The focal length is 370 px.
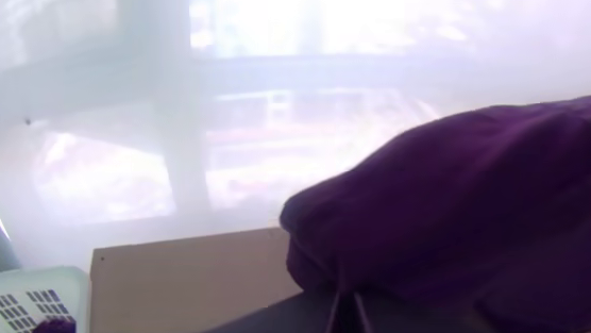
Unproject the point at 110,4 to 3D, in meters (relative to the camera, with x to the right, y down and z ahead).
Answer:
(-0.332, -0.284, 0.540)

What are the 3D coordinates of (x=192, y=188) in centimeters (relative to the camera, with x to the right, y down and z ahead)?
(-23.9, 4.9, 82.8)

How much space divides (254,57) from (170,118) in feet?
0.677

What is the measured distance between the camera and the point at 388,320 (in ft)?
0.213

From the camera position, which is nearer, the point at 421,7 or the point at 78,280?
the point at 78,280

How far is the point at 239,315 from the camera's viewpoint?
0.517 metres

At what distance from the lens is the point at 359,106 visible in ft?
2.585

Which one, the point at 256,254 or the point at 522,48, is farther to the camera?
the point at 522,48

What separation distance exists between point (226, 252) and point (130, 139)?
1.054 ft

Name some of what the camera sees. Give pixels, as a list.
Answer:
- shirt [518,209]

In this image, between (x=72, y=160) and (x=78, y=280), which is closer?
(x=78, y=280)

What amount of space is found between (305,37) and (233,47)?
136 millimetres

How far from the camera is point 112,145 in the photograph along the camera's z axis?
708mm

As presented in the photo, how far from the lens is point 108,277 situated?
555 mm

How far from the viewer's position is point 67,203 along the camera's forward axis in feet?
2.519

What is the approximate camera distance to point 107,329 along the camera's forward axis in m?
0.478

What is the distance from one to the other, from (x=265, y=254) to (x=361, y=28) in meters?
0.459

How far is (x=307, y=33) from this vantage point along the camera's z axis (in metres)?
0.659
